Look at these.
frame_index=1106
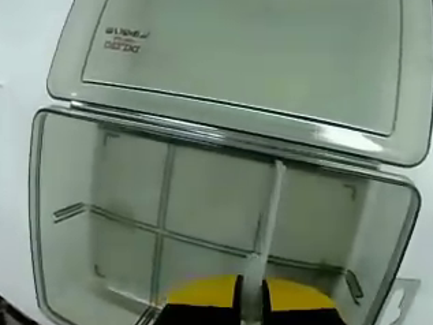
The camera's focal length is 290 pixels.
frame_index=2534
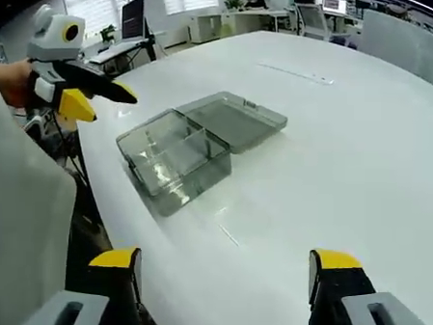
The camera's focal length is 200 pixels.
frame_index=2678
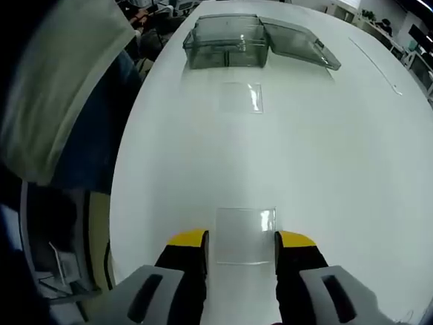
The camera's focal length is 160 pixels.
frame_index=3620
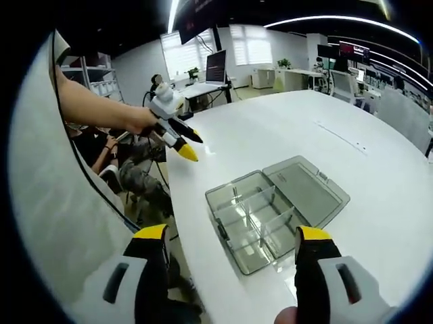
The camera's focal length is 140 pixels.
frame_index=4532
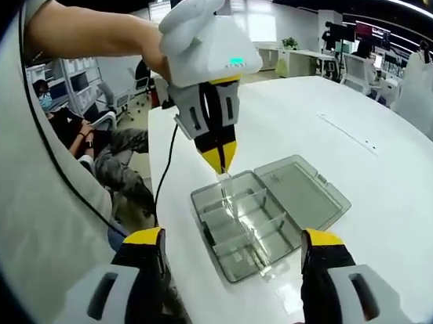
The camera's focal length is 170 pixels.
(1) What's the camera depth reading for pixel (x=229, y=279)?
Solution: Around 16.3 cm.
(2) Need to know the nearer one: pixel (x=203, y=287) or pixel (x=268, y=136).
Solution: Pixel (x=203, y=287).
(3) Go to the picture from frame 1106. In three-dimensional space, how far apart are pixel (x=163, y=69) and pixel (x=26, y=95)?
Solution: Around 12.5 cm.
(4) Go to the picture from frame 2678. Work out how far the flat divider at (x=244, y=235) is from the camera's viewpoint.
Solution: Around 12.0 cm.
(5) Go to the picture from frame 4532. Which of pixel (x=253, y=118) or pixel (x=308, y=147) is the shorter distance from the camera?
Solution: Pixel (x=308, y=147).
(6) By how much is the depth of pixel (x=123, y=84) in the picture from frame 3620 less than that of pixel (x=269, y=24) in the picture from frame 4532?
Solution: 62.1 cm.
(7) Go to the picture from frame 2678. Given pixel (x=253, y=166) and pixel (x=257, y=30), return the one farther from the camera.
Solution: Pixel (x=257, y=30).
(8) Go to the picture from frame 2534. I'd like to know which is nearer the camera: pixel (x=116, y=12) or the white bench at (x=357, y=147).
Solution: The white bench at (x=357, y=147).
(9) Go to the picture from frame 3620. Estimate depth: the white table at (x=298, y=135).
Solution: Around 44.0 cm.
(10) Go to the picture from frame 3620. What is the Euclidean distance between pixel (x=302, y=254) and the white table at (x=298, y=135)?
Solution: Around 44.6 cm.
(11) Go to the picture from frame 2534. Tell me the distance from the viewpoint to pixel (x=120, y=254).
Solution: Around 8.5 cm.
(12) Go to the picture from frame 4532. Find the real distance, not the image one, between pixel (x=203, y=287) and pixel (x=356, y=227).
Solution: Around 27.8 cm.
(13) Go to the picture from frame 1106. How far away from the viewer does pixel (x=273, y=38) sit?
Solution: Around 11.2 cm.
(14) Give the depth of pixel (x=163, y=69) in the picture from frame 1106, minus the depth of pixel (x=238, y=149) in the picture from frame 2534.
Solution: -14.3 cm.
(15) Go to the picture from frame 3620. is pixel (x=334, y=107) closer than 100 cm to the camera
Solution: Yes.
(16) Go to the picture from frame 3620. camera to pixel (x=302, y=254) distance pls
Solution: Around 6.9 cm.
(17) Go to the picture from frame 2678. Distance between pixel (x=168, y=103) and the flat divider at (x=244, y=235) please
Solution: Around 17.1 cm.
